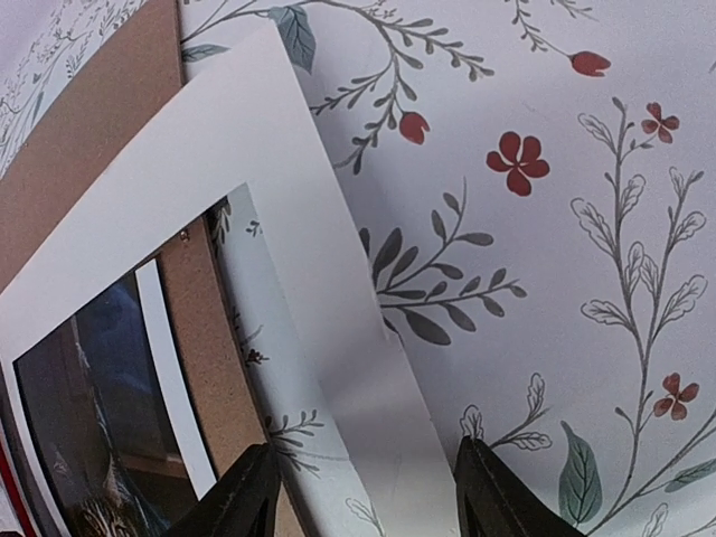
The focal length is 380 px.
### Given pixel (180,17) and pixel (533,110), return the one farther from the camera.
pixel (180,17)

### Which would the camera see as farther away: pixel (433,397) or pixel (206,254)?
pixel (206,254)

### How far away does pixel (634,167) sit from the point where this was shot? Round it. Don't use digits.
eight centimetres

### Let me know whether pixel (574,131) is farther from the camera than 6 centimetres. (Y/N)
Y

